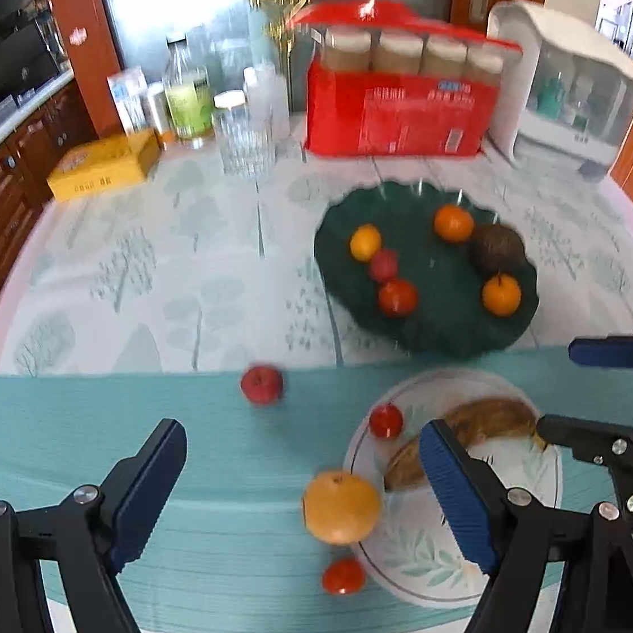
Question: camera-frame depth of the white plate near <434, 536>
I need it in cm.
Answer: 22 centimeters

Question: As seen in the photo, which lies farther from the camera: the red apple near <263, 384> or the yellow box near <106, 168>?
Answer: the yellow box

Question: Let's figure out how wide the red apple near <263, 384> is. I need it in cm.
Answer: 3 centimeters

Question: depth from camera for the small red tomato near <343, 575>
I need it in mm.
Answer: 190 millimeters

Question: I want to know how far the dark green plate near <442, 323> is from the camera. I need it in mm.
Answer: 305 millimeters

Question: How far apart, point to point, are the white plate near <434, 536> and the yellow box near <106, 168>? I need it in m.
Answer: 0.60 meters

